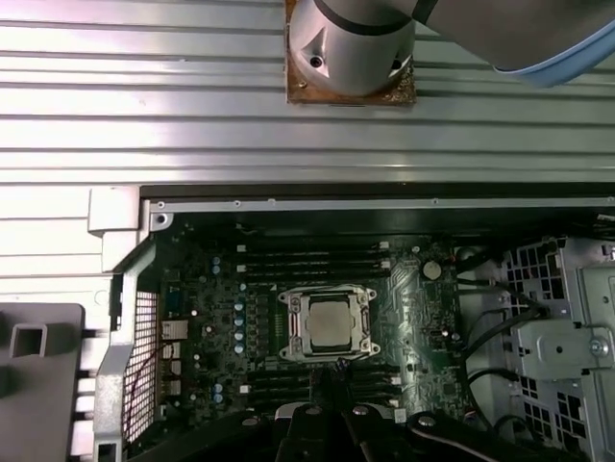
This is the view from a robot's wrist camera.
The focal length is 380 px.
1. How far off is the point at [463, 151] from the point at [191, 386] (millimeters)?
411 millimeters
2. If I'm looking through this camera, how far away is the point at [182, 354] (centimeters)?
36.1 centimeters
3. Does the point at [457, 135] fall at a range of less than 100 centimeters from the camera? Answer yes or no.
yes
